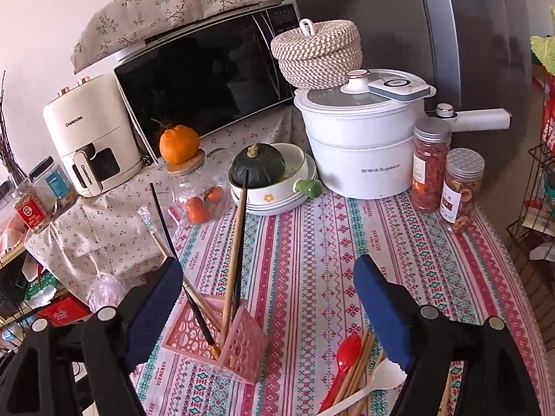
Q1. Reading the scene left to right like a line of text, which comes first, the dark squash or the white spoon near (387, 376)?
A1. The dark squash

Q2. Nudge the dark squash a little rightward in the picture: are the white spoon near (387, 376) and the dark squash then closer together or further apart?
A2. Closer together

Q3. In a Cartesian frame with y pointing up over the image, would subtracting the y of the dark squash from the y of the white spoon near (387, 376) give a positive or negative number?
A3. Negative

Q4. When rendering a z-buffer whose values increase with distance from the camera, which has the smaller value, the white spoon near (387, 376) or the dark squash?
A4. The white spoon

Q5. Would the dark squash lead if the dark squash and the red spoon near (349, 347) got reeled in toward the camera together?
A5. No

